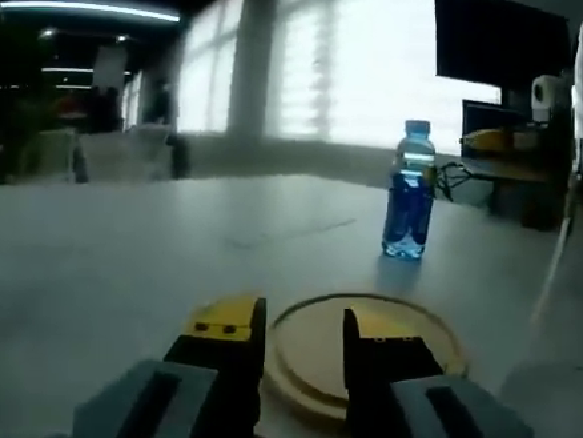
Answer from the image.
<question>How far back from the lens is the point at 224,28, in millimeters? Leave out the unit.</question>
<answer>2610</answer>
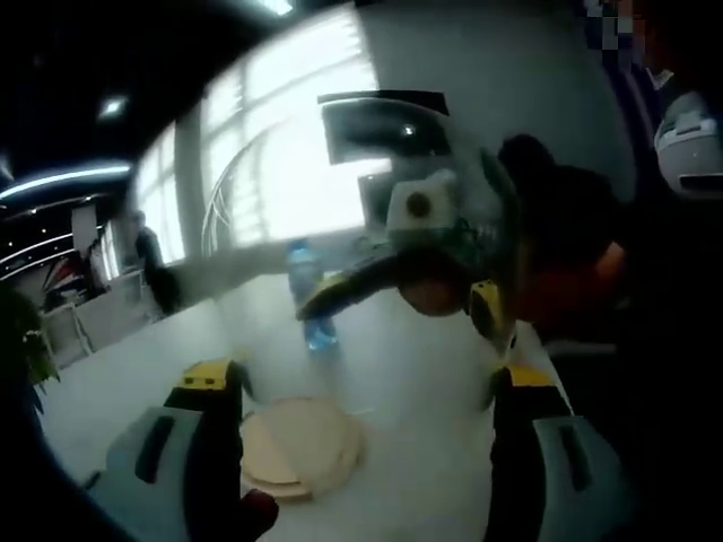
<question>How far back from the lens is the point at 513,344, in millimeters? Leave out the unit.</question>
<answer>330</answer>
